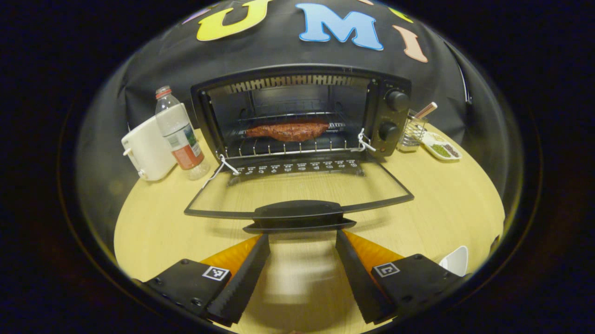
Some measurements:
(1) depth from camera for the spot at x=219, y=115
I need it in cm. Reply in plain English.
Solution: The estimated depth of the spot at x=219, y=115 from the camera is 21.8 centimetres.
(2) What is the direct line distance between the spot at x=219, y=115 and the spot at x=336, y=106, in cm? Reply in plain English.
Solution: The straight-line distance between the spot at x=219, y=115 and the spot at x=336, y=106 is 27.7 centimetres.
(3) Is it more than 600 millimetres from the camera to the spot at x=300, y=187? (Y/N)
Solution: N
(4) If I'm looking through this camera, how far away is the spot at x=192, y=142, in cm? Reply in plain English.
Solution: The z-distance from the camera to the spot at x=192, y=142 is 23.6 centimetres.
